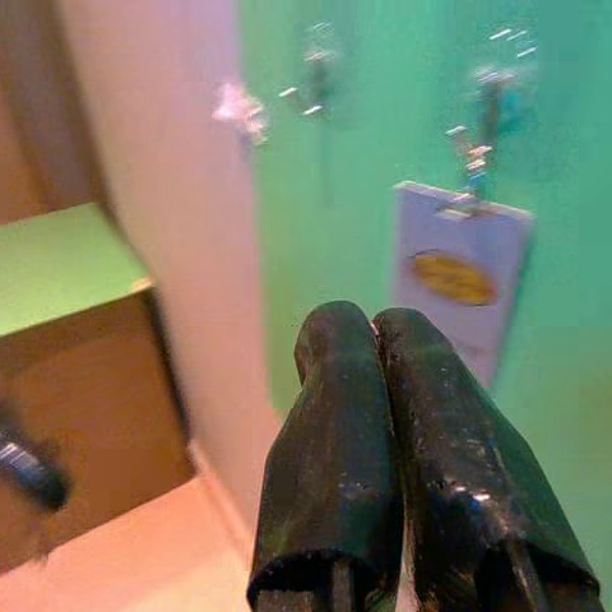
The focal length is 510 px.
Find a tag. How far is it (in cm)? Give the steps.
Location: (457, 274)
Endpoints: (395, 270), (513, 299)
Size in pixels = √((513 - 395)² + (299 - 270)²) = 122 px
True size ≈ 4.9 cm
Depth = focal length × true size / size in pixels = 510 × 4.9 / 122 = 20.5 cm
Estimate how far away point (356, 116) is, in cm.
22.2
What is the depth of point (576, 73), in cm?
14.1
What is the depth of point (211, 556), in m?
0.91
